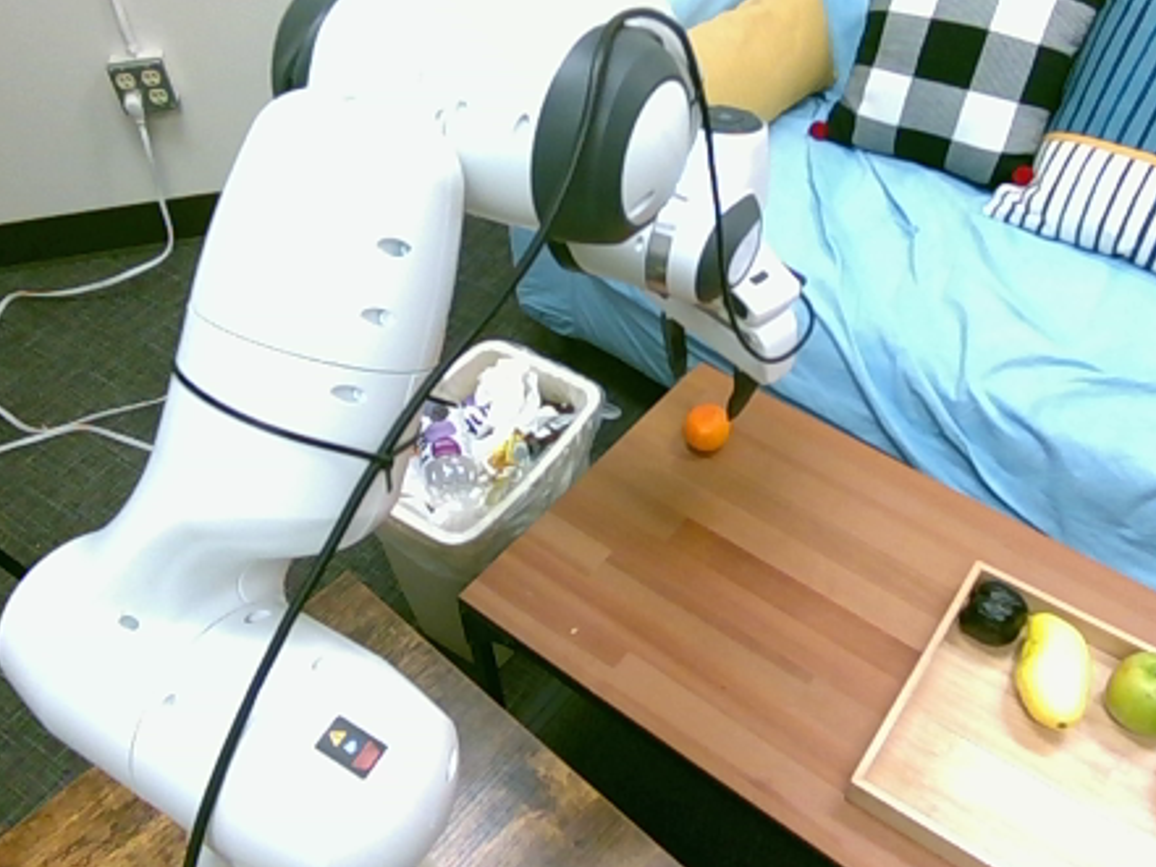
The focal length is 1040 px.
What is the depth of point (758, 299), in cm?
96.2
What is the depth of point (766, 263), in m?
0.985
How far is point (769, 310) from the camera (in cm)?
96.3
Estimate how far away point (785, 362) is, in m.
1.011
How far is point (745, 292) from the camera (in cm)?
96.4
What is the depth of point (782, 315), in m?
0.987
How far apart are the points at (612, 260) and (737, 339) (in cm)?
18.9
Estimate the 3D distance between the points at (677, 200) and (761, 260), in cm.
15.4
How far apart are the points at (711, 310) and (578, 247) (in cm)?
19.6
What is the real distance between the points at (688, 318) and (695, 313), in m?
0.018
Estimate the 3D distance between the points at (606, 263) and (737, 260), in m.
0.112
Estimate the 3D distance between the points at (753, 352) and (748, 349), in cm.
0.7
